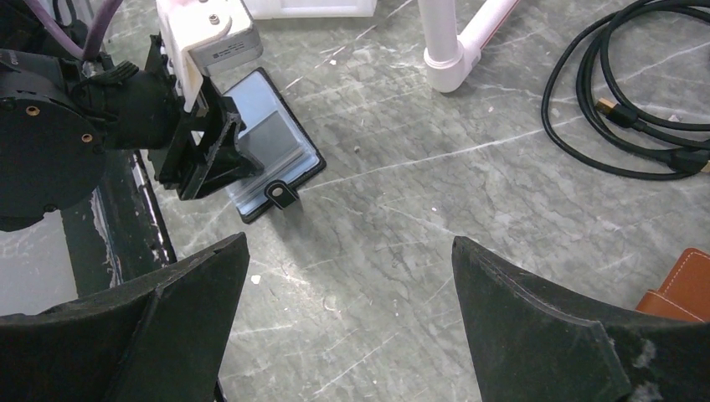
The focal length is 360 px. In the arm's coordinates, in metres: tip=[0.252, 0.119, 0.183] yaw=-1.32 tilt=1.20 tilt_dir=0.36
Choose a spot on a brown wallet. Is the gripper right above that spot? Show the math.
Brown wallet: at (679, 301)
Spot straight below the gripper: (412, 283)
Offset right in the image ≈ 0.181 m
Offset up in the image ≈ -0.018 m
Image right, in the arm's axes = (cos(yaw), sin(yaw)) = (cos(-1.32), sin(-1.32)) = (0.248, -0.969)
Image up, in the arm's axes = (-sin(yaw), cos(yaw)) = (0.969, 0.248)
Move = offset right · image right + offset up · image up = 0.181 · (0.248, -0.969) + (-0.018) · (0.969, 0.248) = (0.027, -0.180) m
New position = tip + move = (0.252, 0.119) + (0.027, -0.180) = (0.279, -0.061) m
Distance to move = √(0.027² + (-0.180)²) = 0.182 m
Lined up (within 0.02 m)? 0.182 ≥ 0.02, so no
